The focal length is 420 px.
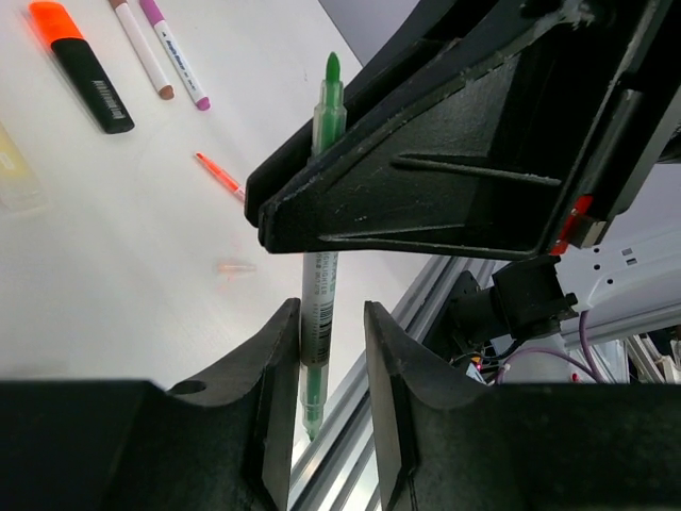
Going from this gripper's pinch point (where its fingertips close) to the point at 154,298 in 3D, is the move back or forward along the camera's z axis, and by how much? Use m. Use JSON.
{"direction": "forward", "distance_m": 0.139}

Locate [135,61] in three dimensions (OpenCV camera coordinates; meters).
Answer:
(-0.181, -0.174, 0.360)

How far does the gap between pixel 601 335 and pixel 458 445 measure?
34.38 inches

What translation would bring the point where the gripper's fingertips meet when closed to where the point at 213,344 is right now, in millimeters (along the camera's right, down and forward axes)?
(-93, 43, 156)

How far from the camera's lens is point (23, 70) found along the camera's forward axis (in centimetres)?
28.9

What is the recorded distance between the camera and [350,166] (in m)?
0.10

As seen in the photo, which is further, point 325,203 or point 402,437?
point 325,203

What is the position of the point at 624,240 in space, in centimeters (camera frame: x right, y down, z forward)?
(28.9, -2.0, 42.1)

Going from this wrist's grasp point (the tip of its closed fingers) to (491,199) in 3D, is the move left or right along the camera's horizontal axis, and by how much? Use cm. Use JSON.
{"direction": "right", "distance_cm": 4.4}

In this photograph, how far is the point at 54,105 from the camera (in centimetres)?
29.3

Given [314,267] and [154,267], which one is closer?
[314,267]

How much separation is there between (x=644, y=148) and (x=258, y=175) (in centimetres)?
10.1

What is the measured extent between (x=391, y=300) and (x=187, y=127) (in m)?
0.28

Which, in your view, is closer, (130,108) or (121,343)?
(121,343)

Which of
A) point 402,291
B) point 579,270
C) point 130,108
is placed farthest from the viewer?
point 402,291

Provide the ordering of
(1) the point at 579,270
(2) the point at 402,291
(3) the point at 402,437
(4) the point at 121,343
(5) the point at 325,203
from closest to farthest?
(3) the point at 402,437
(5) the point at 325,203
(4) the point at 121,343
(1) the point at 579,270
(2) the point at 402,291

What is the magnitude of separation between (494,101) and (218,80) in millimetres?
392

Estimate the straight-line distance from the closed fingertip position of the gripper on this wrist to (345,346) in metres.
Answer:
0.26

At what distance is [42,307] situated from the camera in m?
0.24

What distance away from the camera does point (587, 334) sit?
0.78 metres

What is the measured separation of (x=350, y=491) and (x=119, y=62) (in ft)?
1.33

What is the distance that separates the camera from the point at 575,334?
793 millimetres

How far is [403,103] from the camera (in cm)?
9.5

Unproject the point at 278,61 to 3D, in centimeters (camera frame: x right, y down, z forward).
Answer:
(-8.0, -24.8, 51.5)

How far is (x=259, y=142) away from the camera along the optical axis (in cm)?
43.0

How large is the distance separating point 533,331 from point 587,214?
37.8 centimetres

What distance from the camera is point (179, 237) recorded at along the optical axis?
0.32 metres
